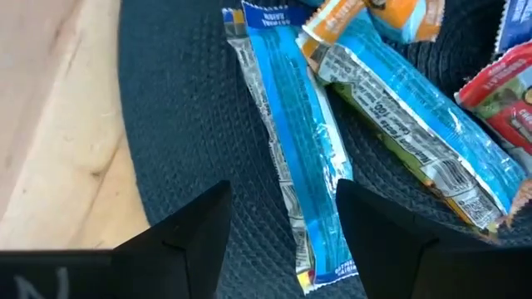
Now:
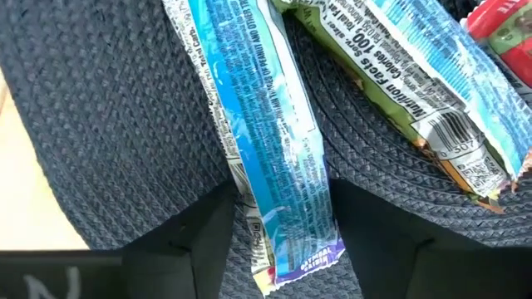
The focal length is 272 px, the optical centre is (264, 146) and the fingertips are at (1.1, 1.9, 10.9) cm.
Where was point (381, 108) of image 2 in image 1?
[396, 155]
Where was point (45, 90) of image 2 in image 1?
[148, 132]
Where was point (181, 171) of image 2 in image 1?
[243, 188]
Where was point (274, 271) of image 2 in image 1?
[314, 272]
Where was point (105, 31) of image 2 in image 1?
[195, 93]
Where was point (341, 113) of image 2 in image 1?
[364, 157]
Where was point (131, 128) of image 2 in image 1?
[205, 162]
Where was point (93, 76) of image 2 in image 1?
[182, 124]
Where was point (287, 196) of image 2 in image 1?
[326, 210]
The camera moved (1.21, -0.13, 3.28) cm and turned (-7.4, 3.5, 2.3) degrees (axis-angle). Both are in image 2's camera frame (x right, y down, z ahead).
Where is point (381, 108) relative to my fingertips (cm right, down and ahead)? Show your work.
Same point in image 1: (396, 155)
Lens distortion: small
Corrected for the turn = (396, 155) rotated by (7.4, -3.5, -2.3) degrees = (376, 115)
Shift in y = 115 - 108 = 7 px, too small to triangulate
Depth by eye ~ 9.4 cm
Right of the camera = (x - centre x) * depth / focal length = (381 - 264) * 9.4 / 272 = 4.0 cm
Down from the camera = (y - centre y) * depth / focal length = (108 - 146) * 9.4 / 272 = -1.3 cm
From the fingertips = (right, down, depth) - fingertips = (4.0, -1.3, 9.4) - (1.1, 1.9, 10.9) = (2.9, -3.2, -1.5) cm
Between the fingers? no
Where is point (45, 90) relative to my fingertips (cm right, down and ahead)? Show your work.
Same point in image 1: (148, 132)
Lens distortion: small
Corrected for the turn = (148, 132) rotated by (7.4, -3.5, -2.3) degrees = (125, 101)
Shift in x = 125 - 45 = 80 px
Pixels from centre = 125 - 264 = -139 px
Depth = (focal length * move right - pixels from centre * move ahead) / shift = (272 * 1.21 - (-139) * 3.28) / 80 = (329.12 - (-455.92)) / 80 = 785.04 / 80 = 9.8 cm
Right of the camera = (x - centre x) * depth / focal length = (45 - 264) * 9.8 / 272 = -7.9 cm
Down from the camera = (y - centre y) * depth / focal length = (90 - 146) * 9.8 / 272 = -2.0 cm
From the fingertips = (right, down, depth) - fingertips = (-7.9, -2.0, 9.8) - (1.1, 1.9, 10.9) = (-9.0, -3.9, -1.1) cm
Between the fingers? no
